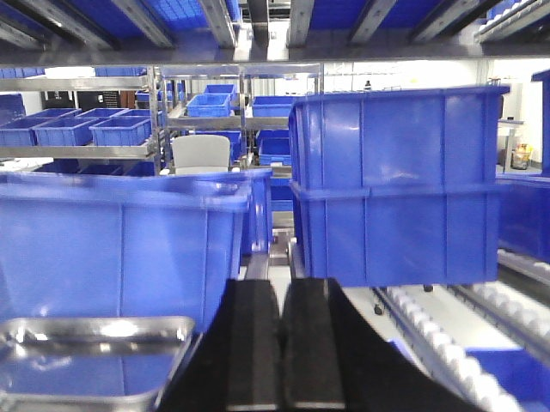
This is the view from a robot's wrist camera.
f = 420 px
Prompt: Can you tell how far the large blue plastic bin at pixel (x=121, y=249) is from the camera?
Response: approximately 51.2 cm

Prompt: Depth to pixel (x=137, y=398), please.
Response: approximately 34.9 cm

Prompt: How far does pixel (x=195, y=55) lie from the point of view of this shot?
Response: approximately 103.2 cm

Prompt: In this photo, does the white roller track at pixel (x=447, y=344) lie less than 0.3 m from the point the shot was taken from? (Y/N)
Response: N

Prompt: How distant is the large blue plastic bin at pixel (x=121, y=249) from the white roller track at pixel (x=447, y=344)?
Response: approximately 40.1 cm

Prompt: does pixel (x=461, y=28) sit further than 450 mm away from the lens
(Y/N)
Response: Y

